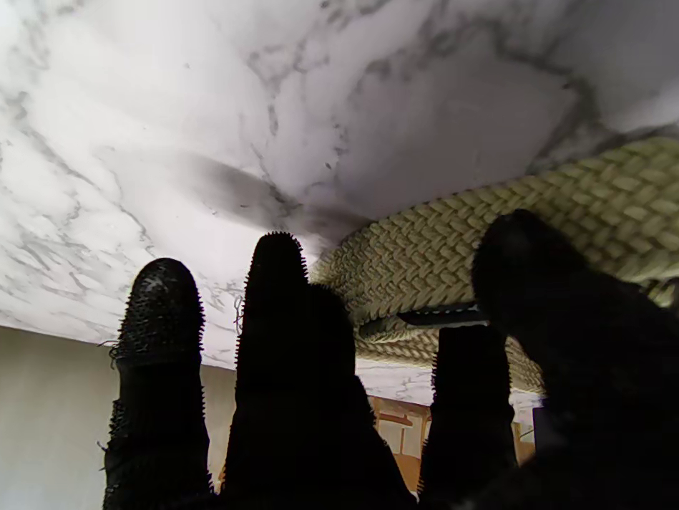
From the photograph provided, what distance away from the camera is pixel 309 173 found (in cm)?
11.7

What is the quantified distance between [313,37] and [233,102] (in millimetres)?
28

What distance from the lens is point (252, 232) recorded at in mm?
154

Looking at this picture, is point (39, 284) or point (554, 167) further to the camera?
point (39, 284)

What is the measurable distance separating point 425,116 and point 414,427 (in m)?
0.736

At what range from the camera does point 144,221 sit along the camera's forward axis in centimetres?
15.8

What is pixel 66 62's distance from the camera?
9.1cm

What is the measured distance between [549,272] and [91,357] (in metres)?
0.544

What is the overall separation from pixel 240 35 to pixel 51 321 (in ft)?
1.219

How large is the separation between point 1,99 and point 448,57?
114 mm

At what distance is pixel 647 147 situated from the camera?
3.37 inches

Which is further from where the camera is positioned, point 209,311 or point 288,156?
point 209,311

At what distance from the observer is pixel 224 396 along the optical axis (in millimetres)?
539

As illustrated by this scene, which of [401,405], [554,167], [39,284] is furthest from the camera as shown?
[401,405]

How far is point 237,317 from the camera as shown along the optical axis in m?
0.268

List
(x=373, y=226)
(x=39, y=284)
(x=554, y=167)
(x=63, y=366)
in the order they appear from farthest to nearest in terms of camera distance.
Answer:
(x=63, y=366)
(x=39, y=284)
(x=373, y=226)
(x=554, y=167)

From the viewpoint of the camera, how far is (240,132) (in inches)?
4.11

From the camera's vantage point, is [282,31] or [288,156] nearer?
[282,31]

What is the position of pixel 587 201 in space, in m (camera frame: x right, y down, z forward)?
(0.058, -0.012, 0.089)

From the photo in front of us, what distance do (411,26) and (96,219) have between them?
14.5cm

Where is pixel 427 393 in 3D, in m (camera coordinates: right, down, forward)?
(0.113, 0.177, 0.494)

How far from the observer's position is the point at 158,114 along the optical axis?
102 mm

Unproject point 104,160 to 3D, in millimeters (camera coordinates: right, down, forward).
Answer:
(-72, -29, 123)
